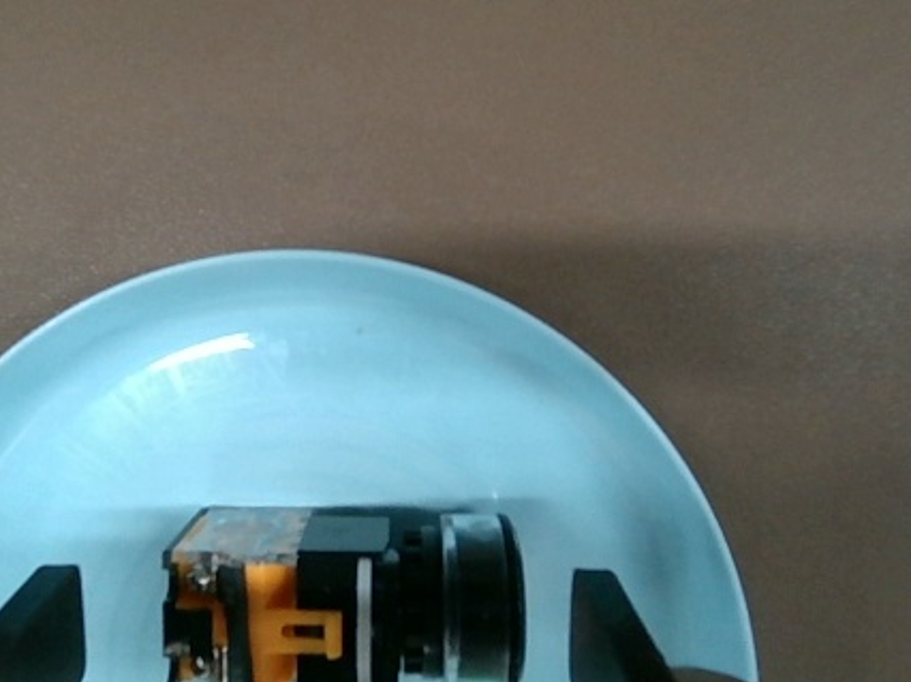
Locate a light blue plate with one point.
(285, 358)
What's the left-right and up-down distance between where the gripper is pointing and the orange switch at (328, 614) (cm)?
right by 0.1; up by 0.7
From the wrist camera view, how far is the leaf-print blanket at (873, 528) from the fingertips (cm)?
can't see any leaf-print blanket
